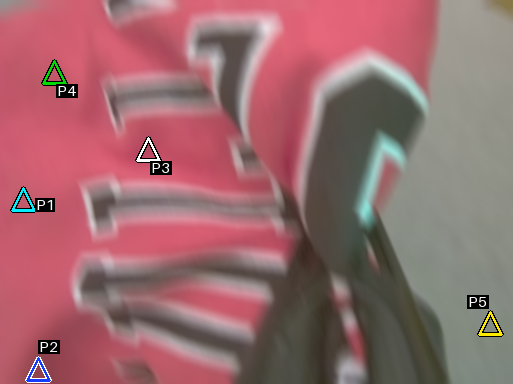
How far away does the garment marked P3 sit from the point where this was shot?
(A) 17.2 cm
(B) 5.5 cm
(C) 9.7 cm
A

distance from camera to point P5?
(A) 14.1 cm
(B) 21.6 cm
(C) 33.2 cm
B

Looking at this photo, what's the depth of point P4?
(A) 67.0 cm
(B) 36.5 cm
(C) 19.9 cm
C

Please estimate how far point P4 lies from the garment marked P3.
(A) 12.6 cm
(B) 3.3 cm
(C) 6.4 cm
C

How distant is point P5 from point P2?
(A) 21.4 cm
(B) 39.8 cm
A

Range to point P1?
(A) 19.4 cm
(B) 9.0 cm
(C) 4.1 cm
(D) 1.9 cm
A

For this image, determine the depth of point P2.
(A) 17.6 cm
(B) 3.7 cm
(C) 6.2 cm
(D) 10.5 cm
A

